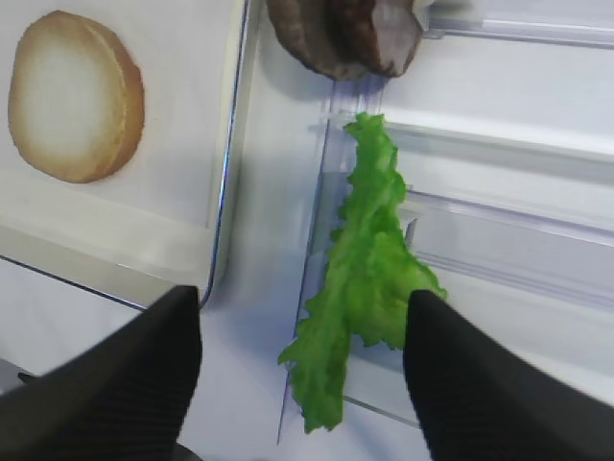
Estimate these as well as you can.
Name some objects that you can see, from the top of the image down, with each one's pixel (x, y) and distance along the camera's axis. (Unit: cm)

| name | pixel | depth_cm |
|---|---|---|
| clear plastic container | [585, 22] | 19.0 |
| round bread bun | [76, 102] | 27.2 |
| white tray | [159, 222] | 28.3 |
| clear plastic container | [524, 251] | 21.0 |

